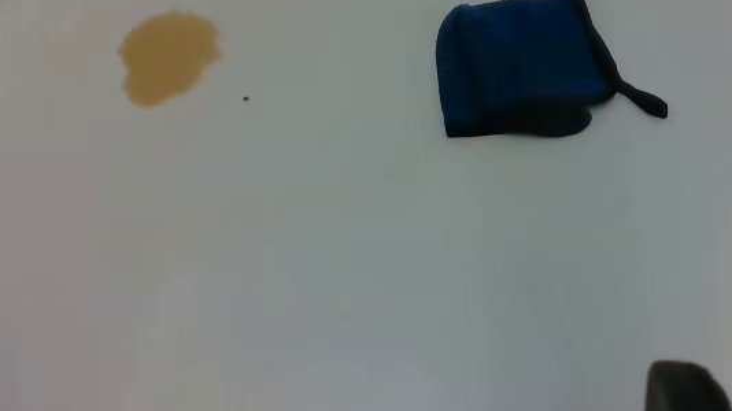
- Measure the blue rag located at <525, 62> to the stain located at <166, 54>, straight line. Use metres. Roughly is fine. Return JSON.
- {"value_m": 0.26}
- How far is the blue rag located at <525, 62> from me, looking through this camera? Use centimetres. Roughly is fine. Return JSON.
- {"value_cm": 60}
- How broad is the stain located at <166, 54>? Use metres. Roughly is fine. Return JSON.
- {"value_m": 0.07}
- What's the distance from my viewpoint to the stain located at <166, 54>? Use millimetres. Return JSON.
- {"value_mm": 620}
